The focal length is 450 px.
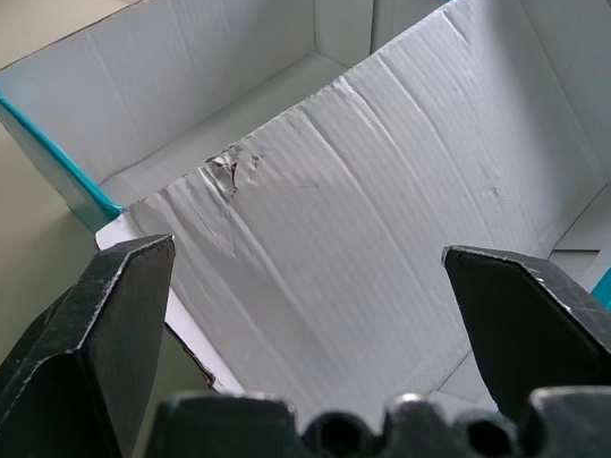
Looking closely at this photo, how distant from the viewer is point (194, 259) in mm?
145

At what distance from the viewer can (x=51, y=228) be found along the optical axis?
0.926 feet

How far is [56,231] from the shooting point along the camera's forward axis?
0.918ft

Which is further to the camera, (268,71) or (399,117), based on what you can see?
(268,71)

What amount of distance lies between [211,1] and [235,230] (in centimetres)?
19.8

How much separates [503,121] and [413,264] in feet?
0.302

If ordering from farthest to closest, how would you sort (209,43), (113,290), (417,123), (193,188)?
1. (209,43)
2. (417,123)
3. (193,188)
4. (113,290)

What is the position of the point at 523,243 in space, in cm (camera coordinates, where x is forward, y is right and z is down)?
(21.7, 10.3, 0.7)

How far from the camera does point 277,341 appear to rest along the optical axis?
155 mm

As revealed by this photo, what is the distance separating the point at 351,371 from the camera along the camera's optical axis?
6.56 inches

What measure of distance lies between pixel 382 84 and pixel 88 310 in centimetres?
15.9

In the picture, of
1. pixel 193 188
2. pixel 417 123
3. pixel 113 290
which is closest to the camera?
pixel 113 290

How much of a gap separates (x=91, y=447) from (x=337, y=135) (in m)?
0.140

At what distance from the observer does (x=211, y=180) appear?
15.1 centimetres

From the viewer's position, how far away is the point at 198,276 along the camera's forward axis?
5.72 inches

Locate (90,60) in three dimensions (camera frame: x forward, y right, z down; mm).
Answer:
(248, -123, -96)

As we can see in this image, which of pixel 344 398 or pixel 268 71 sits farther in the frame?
pixel 268 71

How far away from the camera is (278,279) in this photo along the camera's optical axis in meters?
0.157

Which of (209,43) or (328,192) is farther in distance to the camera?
(209,43)

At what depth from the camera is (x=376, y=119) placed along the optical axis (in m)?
0.185

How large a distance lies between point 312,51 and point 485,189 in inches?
8.57

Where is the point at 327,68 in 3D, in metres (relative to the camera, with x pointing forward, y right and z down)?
(0.362, 0.017, -0.129)
